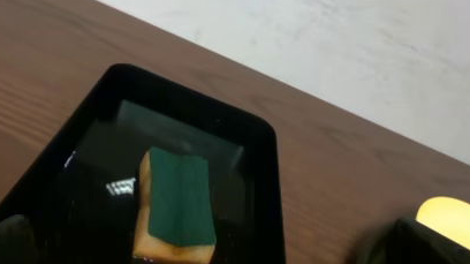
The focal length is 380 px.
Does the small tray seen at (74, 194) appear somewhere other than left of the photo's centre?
no
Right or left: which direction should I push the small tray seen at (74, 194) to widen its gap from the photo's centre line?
left
